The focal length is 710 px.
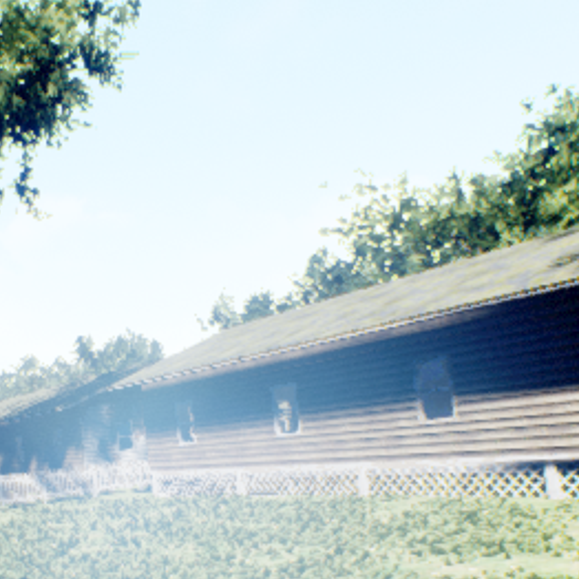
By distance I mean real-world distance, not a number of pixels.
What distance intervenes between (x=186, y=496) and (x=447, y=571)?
16.6 meters

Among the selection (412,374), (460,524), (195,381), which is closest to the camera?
(460,524)

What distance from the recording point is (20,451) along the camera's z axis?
40.9 m

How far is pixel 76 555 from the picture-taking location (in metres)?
12.9

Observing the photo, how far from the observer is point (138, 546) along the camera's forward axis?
526 inches

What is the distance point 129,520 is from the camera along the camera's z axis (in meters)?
18.6

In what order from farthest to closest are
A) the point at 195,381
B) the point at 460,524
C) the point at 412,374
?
the point at 195,381, the point at 412,374, the point at 460,524

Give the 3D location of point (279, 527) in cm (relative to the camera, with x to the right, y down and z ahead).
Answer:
(-17, 517, 1495)

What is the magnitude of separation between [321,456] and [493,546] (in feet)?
32.6

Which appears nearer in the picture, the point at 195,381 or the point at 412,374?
the point at 412,374

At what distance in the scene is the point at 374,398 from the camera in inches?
769

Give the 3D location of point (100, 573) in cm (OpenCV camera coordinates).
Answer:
(-299, 460, 1054)

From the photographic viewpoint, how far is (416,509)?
16.3 m

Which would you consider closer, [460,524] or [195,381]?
[460,524]

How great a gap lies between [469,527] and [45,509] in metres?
16.5

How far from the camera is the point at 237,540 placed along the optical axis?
13319mm

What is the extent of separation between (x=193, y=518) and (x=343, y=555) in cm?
731

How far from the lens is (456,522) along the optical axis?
13.8 m

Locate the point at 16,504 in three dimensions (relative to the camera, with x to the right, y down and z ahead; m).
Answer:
(-11.77, 9.35, 28.23)

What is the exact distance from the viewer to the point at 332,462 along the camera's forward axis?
20.3m

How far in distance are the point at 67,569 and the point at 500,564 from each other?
7.18m

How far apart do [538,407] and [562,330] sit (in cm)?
170
